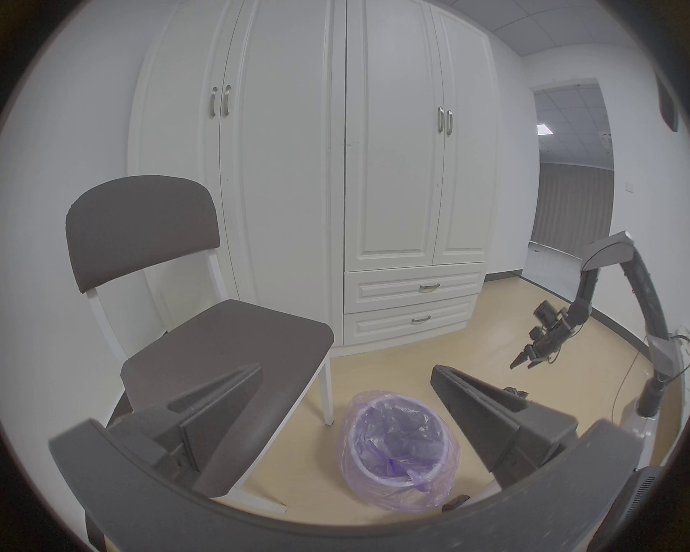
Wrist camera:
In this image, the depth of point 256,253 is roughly 59.1 cm.
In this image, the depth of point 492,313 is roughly 117.3 cm.
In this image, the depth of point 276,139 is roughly 46.7 cm.
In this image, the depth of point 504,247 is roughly 159.3 cm.
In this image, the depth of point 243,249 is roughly 57.5 cm.
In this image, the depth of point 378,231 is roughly 66.2 cm.
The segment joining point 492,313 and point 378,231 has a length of 121.3 cm.
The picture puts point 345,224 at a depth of 62.4 cm.
